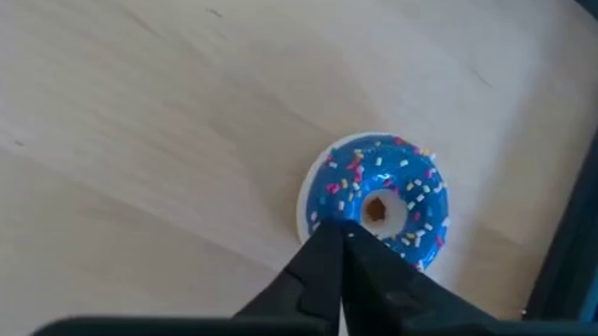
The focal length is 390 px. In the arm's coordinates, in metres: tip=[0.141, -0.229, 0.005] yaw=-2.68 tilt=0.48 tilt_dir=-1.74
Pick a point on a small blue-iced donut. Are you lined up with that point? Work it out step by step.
Small blue-iced donut: pixel (372, 185)
Where the gripper would land: (315, 237)
Error right in the image ≈ 0.010 m
Error up in the image ≈ 0.017 m
Image right, in the arm's axes = (cos(yaw), sin(yaw)) = (cos(-2.68), sin(-2.68)) = (-0.895, -0.445)
Image up, in the arm's axes = (-sin(yaw), cos(yaw)) = (0.445, -0.895)
Move = error right × image right + error up × image up = 0.010 × (-0.895, -0.445) + 0.017 × (0.445, -0.895) = (-0.001, -0.020) m
Target = tip + move = (0.141, -0.229) + (-0.001, -0.020) = (0.140, -0.249) m
Length of the move = √((-0.001)² + (-0.020)²) = 0.02002 m
Lined up (within 0.02 m)? 0.02002 ≥ 0.02, so no
